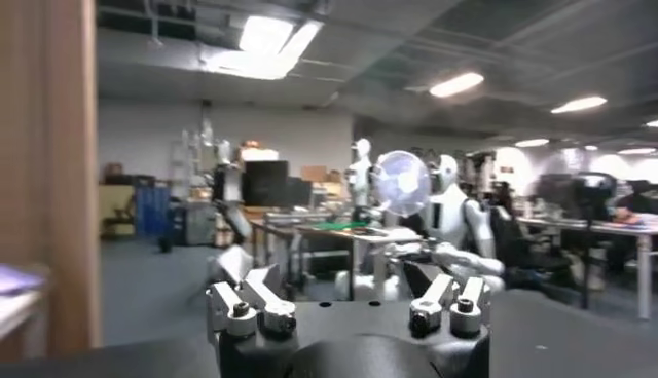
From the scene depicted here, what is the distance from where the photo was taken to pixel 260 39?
4686 mm

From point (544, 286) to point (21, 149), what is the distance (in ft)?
10.96

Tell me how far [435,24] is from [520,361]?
4319mm

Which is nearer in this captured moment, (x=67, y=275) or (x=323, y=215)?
(x=67, y=275)

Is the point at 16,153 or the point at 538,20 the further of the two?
the point at 538,20

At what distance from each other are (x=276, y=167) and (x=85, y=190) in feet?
4.73

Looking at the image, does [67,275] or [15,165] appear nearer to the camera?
[67,275]

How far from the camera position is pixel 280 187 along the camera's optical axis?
225.0 cm

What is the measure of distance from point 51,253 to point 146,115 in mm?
6982

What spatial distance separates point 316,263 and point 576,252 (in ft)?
8.70

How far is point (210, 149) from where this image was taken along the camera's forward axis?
737.4 centimetres

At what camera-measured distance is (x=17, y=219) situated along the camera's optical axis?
1.11 m

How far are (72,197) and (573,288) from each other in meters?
3.31

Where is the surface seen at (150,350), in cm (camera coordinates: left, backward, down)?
(27.9, -52.2, 25.0)

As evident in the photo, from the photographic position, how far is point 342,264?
13.620ft

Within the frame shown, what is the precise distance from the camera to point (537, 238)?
3279mm

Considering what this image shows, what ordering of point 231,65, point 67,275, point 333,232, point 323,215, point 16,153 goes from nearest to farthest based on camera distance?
point 67,275
point 16,153
point 333,232
point 323,215
point 231,65

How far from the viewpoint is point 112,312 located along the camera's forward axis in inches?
109.34

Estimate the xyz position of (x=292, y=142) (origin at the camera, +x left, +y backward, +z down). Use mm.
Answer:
(818, -7467, -1060)

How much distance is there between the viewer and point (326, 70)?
5.41 meters

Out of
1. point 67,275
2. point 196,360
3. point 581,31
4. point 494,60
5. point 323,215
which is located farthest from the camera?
point 494,60

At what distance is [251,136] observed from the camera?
7.37 metres

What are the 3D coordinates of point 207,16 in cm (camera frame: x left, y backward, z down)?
(159.8, -437.2, -226.2)
